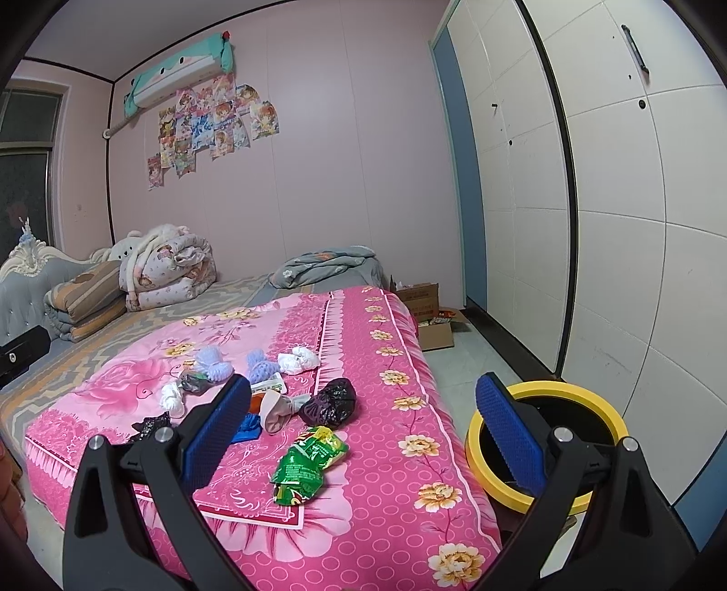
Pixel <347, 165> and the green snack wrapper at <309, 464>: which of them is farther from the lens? Probably pixel <347, 165>.
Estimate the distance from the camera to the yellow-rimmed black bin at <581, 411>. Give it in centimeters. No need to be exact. Estimated at 35 centimetres.
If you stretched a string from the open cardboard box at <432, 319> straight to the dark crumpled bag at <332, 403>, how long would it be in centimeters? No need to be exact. My estimate is 146 centimetres.
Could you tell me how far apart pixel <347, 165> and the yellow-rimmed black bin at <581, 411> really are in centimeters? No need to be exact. Somewhere around 181 centimetres.
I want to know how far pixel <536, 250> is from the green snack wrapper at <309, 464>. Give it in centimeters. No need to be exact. Around 111 centimetres.
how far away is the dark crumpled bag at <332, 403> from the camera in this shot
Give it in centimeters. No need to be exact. The dark crumpled bag at <332, 403> sits about 34 centimetres away.
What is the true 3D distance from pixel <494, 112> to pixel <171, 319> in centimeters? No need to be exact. Close to 188 centimetres.
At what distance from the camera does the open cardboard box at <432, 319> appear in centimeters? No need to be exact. Looks like 172 centimetres.
